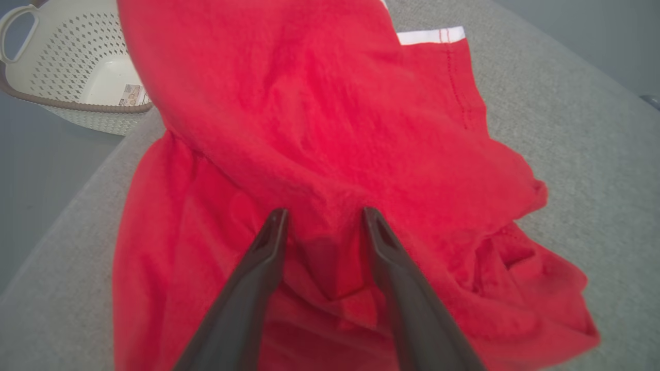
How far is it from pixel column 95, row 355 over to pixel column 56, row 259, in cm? 5.1 cm
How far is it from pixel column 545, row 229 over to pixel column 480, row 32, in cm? 16.1 cm
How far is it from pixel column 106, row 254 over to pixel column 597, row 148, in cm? 32.6 cm
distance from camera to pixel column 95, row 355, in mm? 107 mm
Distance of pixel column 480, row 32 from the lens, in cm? 20.0 cm
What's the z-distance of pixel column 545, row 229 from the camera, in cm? 14.9 cm
